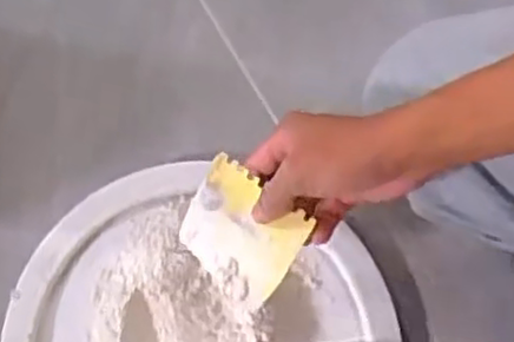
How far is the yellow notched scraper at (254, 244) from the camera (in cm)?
55.7
